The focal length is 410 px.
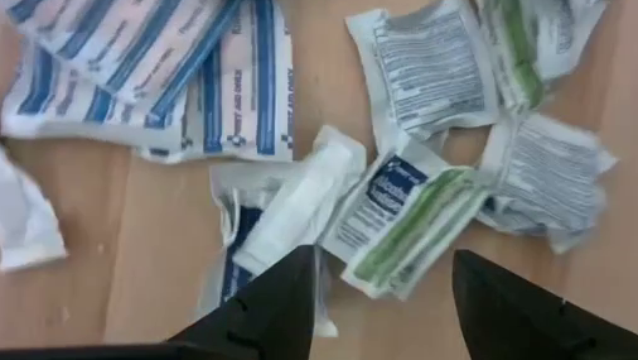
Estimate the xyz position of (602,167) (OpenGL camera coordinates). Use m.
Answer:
(0.108, 0.005, -0.146)

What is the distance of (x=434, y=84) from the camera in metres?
0.142

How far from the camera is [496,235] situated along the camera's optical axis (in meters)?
0.152

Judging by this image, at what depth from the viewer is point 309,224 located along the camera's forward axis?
0.456ft

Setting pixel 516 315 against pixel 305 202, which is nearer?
pixel 516 315

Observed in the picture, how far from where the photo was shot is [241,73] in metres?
0.139

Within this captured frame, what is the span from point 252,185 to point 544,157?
0.349 feet

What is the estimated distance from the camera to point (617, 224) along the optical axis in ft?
0.513

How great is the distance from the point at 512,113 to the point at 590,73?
0.125 feet

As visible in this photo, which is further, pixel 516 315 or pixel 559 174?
pixel 559 174

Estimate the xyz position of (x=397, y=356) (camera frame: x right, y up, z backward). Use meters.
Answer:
(0.030, -0.068, -0.153)

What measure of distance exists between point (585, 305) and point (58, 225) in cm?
19.9

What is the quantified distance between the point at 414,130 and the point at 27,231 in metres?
0.132

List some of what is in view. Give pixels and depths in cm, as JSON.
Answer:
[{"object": "green-striped packet", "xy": [405, 216], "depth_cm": 14.1}]

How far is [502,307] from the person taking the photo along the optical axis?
2.96 inches

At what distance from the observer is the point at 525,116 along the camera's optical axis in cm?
14.6

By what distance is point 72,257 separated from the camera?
5.56 inches
